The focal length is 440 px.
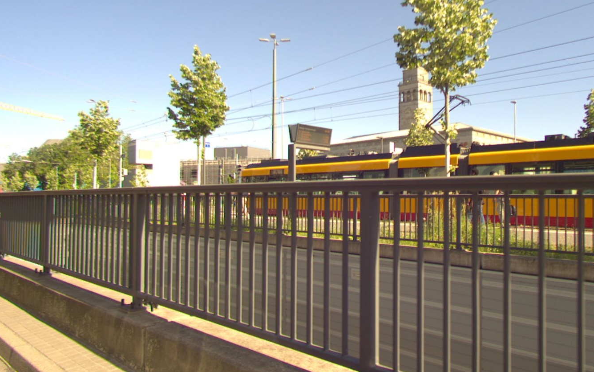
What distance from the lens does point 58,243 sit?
212 inches

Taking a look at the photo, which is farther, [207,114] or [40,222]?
[207,114]

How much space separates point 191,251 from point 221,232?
60.3 inches

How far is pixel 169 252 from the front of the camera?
49.3 ft

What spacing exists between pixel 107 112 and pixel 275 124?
1621 cm

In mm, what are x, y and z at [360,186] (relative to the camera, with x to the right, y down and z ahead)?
(306, 0, 2121)

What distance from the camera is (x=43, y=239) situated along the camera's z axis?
221 inches

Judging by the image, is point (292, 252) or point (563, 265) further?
point (292, 252)

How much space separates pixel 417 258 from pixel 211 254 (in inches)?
272

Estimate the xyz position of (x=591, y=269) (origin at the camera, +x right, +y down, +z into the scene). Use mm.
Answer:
(4279, 1182, 6061)

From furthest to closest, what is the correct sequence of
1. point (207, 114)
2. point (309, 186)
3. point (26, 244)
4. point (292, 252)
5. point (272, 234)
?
point (207, 114) > point (272, 234) > point (292, 252) > point (26, 244) > point (309, 186)

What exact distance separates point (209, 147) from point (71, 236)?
1407 cm

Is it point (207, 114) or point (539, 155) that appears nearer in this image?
point (539, 155)

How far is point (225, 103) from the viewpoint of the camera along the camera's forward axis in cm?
1732

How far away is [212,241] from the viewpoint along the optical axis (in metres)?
13.3

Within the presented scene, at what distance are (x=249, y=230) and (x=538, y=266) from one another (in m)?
7.82

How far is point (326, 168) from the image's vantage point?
2291 cm

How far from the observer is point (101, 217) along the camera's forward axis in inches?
175

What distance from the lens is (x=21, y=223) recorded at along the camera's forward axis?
659 centimetres

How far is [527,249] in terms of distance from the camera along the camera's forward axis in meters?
6.88

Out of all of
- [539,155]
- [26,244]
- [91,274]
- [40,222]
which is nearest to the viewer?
[40,222]

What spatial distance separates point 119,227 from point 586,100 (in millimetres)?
22831

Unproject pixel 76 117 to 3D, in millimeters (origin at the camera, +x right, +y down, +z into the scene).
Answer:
(-11010, -3337, 23627)
